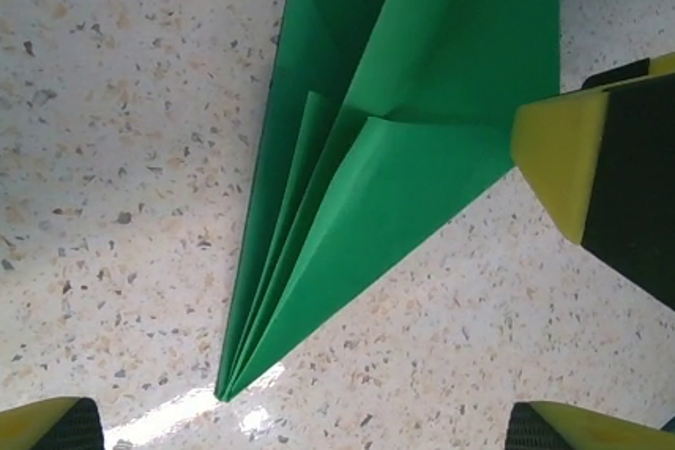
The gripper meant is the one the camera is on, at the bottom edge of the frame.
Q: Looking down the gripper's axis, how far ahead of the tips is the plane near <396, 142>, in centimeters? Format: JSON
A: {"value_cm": 11.5}
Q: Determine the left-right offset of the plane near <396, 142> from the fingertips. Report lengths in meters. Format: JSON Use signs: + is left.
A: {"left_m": -0.029}
